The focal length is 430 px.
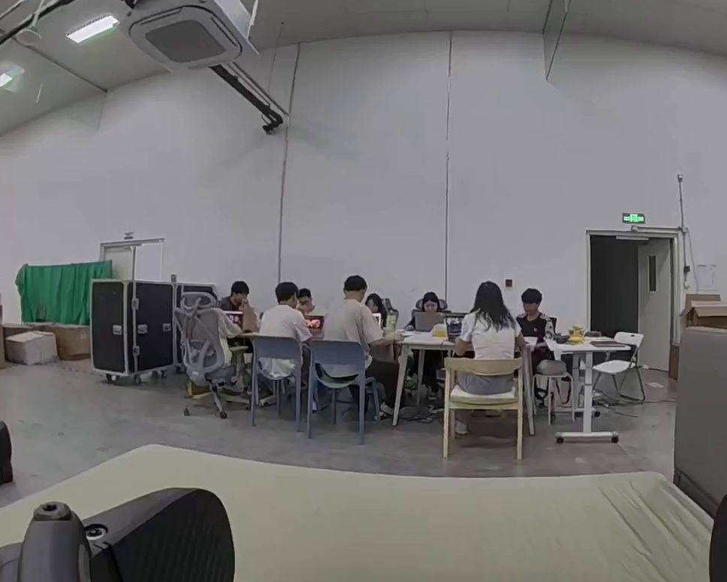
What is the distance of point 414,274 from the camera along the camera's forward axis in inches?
238.65

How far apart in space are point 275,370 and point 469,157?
416.1 cm

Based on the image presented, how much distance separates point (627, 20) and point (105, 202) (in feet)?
31.960

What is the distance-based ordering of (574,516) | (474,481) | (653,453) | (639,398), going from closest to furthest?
(574,516) < (474,481) < (653,453) < (639,398)

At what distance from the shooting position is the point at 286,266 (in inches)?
258.38

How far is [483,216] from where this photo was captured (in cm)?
585.2

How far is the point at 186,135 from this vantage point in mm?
7187

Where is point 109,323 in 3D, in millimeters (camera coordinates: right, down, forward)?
(-3253, 389, 4957)

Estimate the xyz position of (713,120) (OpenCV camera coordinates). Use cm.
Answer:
(545.6, -287.2, 493.4)

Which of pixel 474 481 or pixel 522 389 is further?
pixel 522 389

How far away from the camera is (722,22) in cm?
406.7

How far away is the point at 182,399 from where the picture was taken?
14.878 ft

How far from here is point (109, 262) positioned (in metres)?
7.453

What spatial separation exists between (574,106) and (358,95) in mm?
3362

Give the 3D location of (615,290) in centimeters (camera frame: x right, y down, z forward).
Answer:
(392.9, -1.6, 593.6)

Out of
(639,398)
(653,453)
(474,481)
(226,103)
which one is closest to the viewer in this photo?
(474,481)

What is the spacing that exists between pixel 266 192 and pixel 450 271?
124.58 inches

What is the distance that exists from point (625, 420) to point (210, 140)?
7372 mm

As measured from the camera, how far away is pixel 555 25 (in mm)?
4756

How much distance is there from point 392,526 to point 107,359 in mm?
5176

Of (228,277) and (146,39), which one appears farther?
(228,277)

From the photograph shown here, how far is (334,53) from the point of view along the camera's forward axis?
6544 millimetres

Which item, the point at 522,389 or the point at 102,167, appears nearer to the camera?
the point at 522,389
